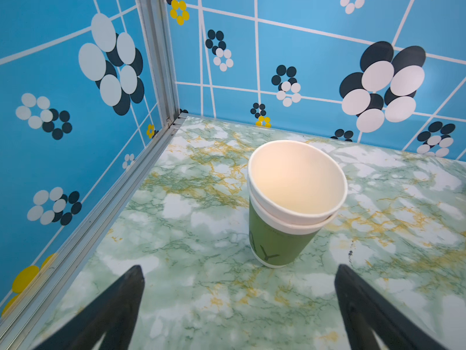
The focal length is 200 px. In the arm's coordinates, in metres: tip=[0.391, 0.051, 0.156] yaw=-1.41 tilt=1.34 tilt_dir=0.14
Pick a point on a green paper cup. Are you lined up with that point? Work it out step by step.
Green paper cup: pixel (297, 181)
Where the gripper would land if lowered straight down: (224, 344)
Gap right in the image ≈ 0.073 m
Gap up in the image ≈ 0.116 m
Image right, in the arm's axes = (cos(yaw), sin(yaw)) = (cos(-1.41), sin(-1.41)) = (0.160, -0.987)
Image up, in the arm's axes = (-sin(yaw), cos(yaw)) = (0.987, 0.160)
Move = gap right * image right + gap up * image up = 0.073 * (0.160, -0.987) + 0.116 * (0.987, 0.160) = (0.126, -0.053) m
Goal = tip + move = (0.391, 0.051) + (0.126, -0.053) = (0.517, -0.002) m
Length of the move = sqrt(0.126^2 + (-0.053)^2) = 0.137 m
Lined up (within 0.02 m)? 0.137 >= 0.02, so no
